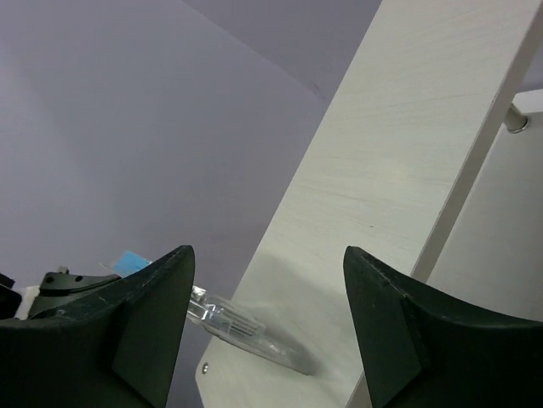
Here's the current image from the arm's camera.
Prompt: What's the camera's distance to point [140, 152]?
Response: around 0.770 m

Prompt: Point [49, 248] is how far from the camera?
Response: around 0.719 m

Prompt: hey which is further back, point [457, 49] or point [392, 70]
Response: point [392, 70]

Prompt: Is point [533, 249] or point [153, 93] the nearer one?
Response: point [533, 249]

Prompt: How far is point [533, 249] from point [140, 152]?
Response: around 0.742 m

